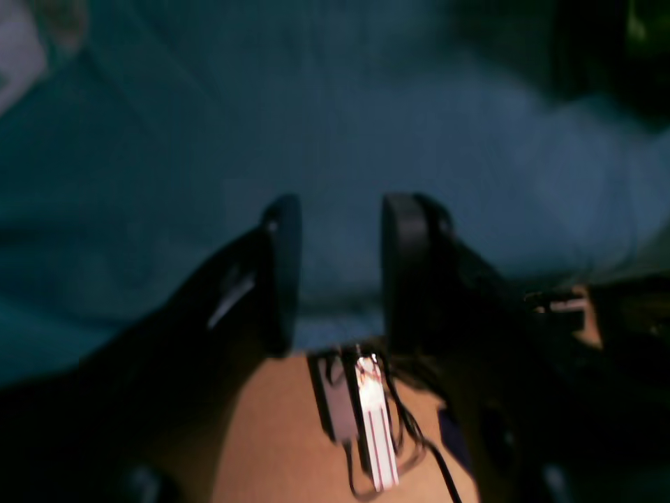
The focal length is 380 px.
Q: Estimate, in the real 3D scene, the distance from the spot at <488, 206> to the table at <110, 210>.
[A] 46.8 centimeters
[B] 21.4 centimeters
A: B
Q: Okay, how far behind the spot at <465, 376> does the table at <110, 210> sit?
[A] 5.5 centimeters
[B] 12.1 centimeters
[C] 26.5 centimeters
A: B
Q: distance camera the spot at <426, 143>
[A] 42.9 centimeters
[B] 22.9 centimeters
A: B
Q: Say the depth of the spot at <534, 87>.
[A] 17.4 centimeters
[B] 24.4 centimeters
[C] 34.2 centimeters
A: B
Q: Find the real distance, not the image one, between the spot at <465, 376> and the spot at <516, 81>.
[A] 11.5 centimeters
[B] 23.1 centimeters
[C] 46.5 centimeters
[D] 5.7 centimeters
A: B
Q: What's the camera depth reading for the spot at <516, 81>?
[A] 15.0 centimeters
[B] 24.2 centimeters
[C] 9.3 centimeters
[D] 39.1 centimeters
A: B
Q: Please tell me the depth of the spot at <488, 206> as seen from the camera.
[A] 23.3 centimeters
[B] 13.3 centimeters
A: A
